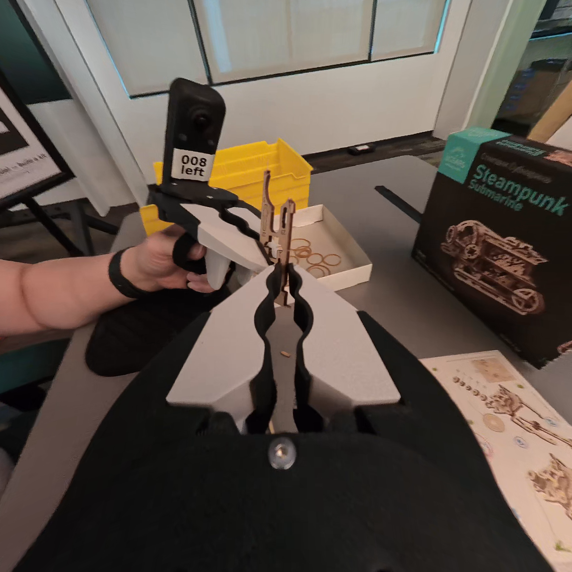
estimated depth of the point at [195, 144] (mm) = 222
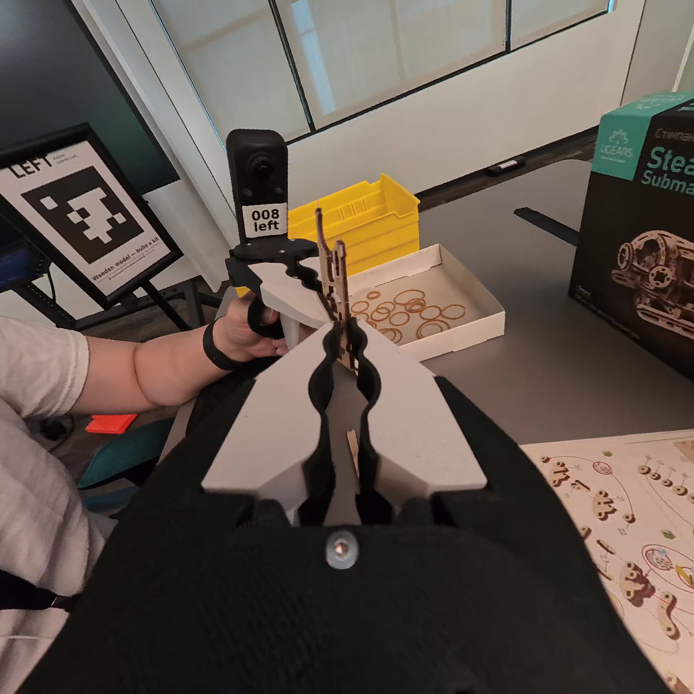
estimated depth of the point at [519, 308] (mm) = 339
